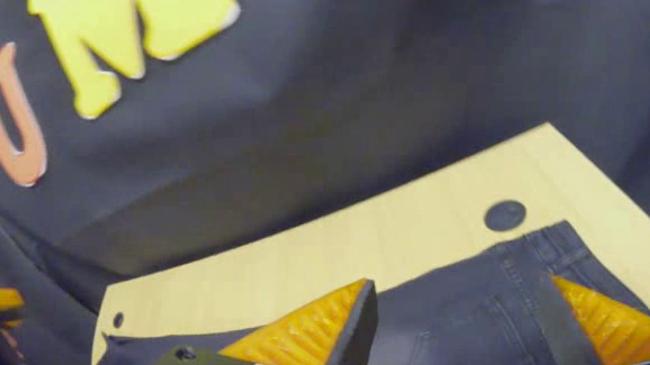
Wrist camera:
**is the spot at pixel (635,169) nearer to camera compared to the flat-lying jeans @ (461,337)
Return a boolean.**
False

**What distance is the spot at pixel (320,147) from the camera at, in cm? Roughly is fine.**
55 centimetres.

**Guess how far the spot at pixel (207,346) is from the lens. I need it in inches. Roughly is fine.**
18 inches.

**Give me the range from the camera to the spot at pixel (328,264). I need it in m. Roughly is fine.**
0.53 metres.

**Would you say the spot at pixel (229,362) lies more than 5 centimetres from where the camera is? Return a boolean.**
True

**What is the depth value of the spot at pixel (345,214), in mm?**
595 millimetres.

